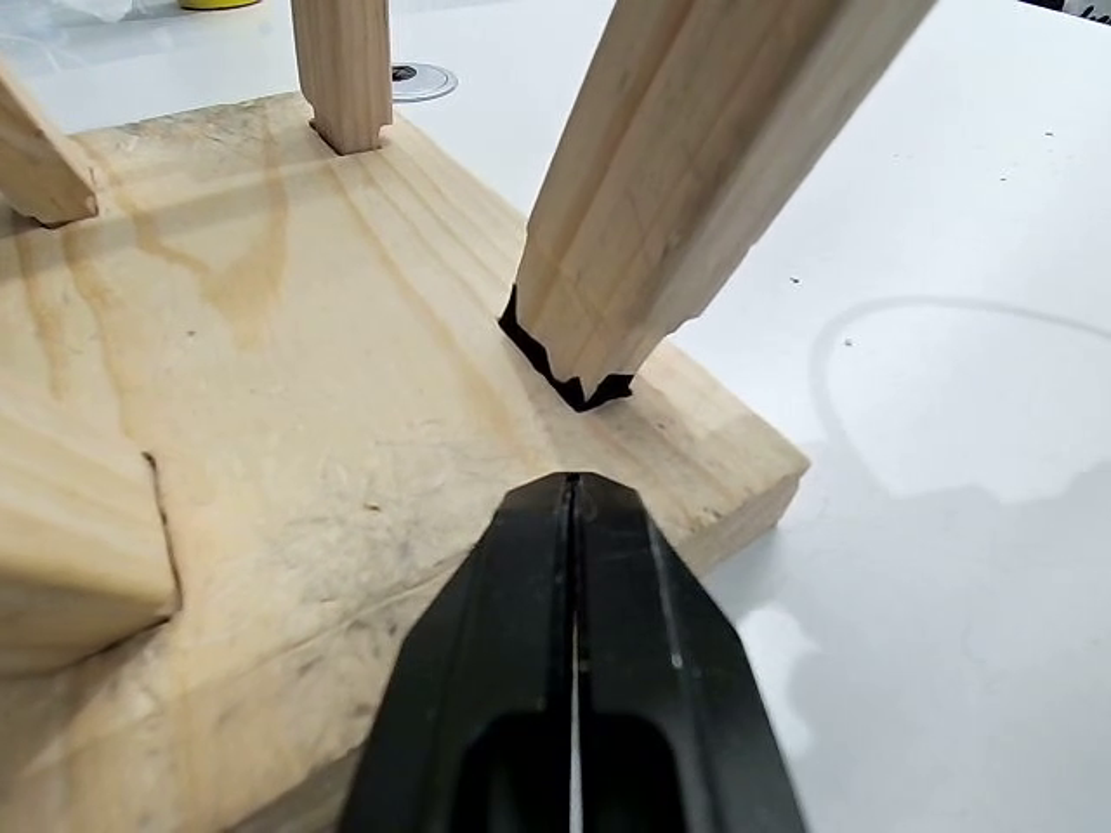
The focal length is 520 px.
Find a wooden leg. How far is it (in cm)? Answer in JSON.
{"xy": [712, 103], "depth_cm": 8.3}
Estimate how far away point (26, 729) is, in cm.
7.4
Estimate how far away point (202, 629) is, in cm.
8.3
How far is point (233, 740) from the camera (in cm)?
7.5
